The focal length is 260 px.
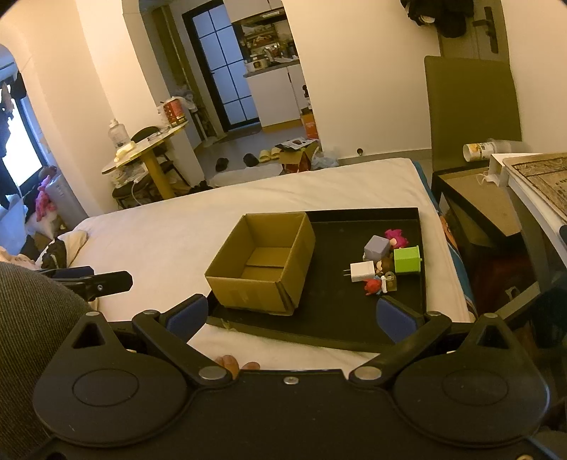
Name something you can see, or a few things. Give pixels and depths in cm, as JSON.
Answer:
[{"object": "box", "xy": [262, 262], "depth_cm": 60.1}, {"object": "charger", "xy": [363, 271], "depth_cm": 48.8}, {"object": "tray", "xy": [319, 326], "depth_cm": 44.6}]

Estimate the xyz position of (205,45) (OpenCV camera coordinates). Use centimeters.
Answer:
(-115.2, -252.8, 275.0)

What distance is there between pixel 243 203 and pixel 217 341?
0.51 metres

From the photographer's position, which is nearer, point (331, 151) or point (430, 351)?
point (430, 351)

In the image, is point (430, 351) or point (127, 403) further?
point (430, 351)

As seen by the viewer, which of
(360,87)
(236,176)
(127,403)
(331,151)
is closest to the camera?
(127,403)

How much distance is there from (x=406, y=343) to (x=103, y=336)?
3.55 inches

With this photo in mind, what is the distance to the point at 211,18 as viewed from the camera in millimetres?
2482

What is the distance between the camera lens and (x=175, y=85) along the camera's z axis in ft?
9.49

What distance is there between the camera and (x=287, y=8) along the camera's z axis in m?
1.17

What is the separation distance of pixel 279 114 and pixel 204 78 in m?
1.29

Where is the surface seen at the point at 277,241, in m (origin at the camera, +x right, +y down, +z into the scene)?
(-0.033, 0.015, 0.608)

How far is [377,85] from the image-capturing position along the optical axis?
56.50 inches

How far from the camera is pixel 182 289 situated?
62.4cm

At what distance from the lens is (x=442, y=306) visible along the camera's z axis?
0.39m

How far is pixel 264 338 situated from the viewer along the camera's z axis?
451mm

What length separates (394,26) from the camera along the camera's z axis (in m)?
1.14

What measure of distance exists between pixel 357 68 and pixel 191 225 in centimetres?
136.3
